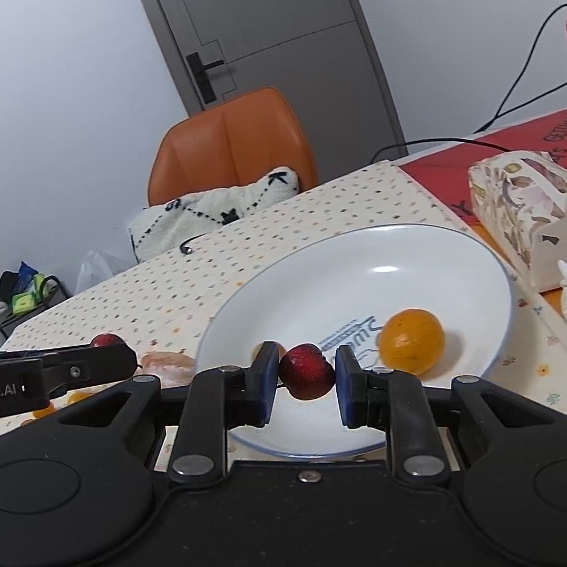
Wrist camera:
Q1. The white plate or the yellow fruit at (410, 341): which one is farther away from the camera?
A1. The white plate

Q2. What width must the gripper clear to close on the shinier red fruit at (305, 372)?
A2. Roughly 1.5 centimeters

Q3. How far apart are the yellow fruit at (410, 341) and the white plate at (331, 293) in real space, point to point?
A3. Roughly 11.4 centimeters

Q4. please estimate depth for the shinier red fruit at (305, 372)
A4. Roughly 11.9 centimeters

